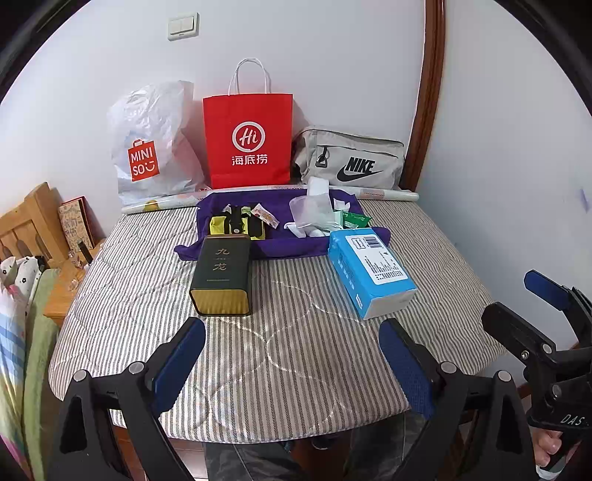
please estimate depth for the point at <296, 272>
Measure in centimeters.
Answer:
39.5 cm
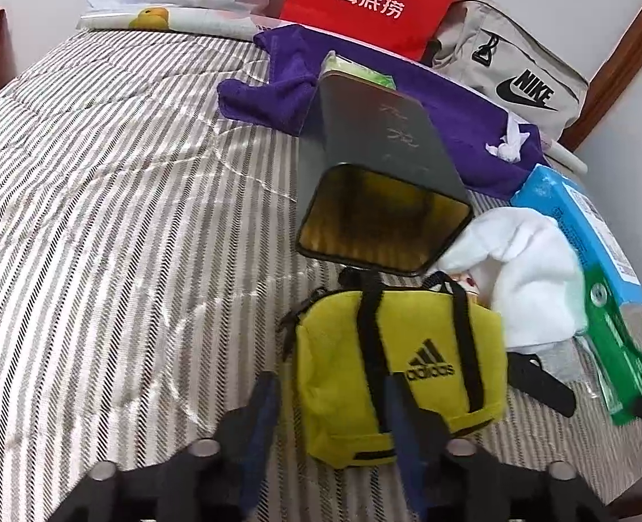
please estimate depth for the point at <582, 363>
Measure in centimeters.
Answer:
21.6 cm
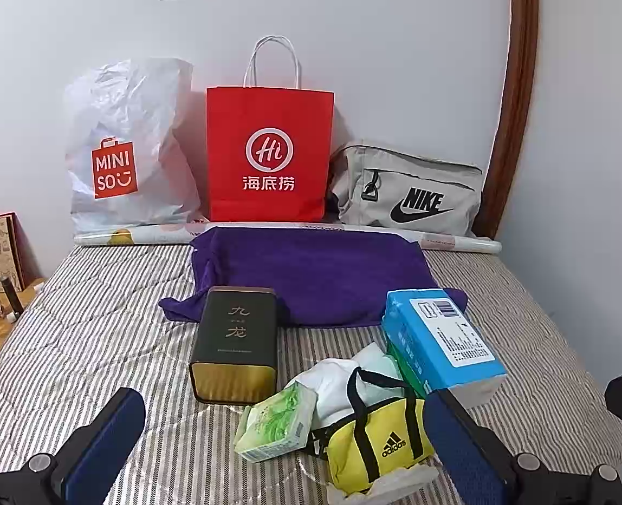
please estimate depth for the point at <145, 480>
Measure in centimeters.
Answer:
20.7 cm
